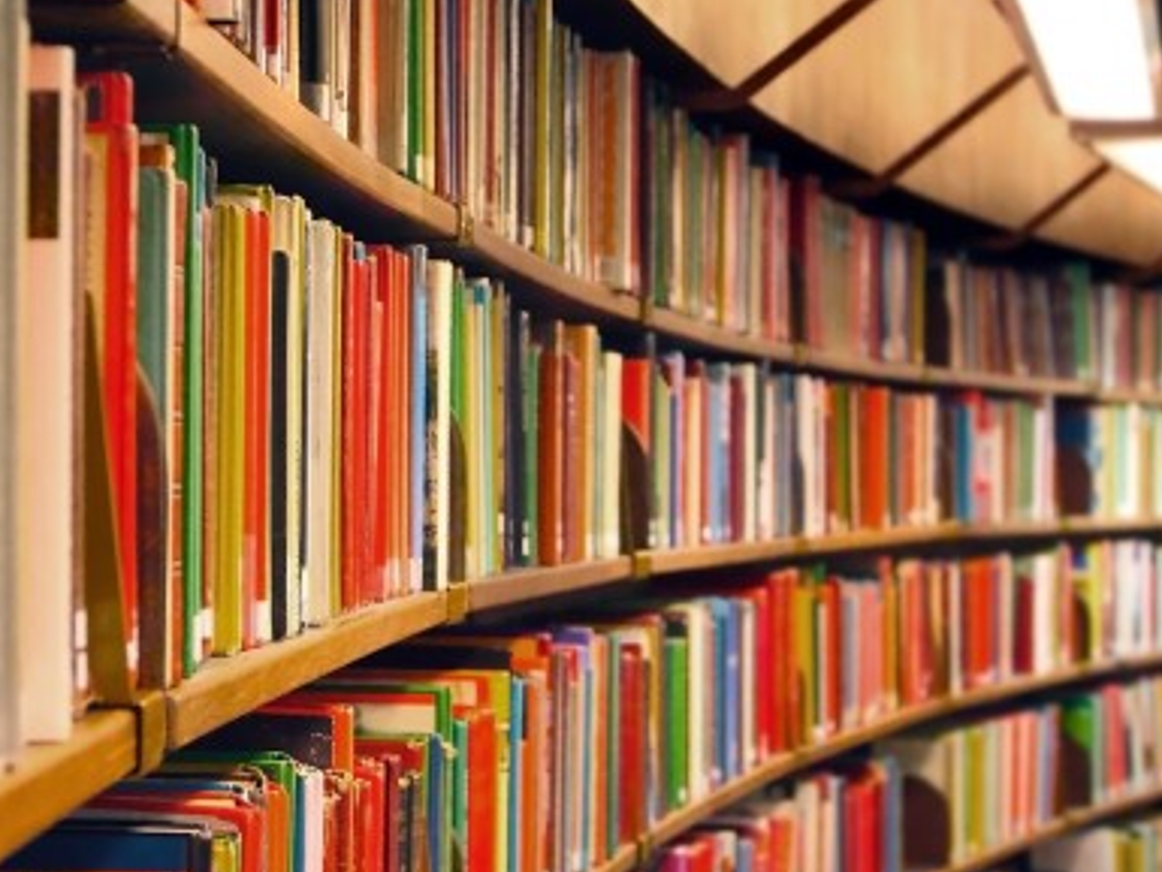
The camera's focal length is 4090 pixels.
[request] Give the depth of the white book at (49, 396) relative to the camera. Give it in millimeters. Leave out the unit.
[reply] 1173
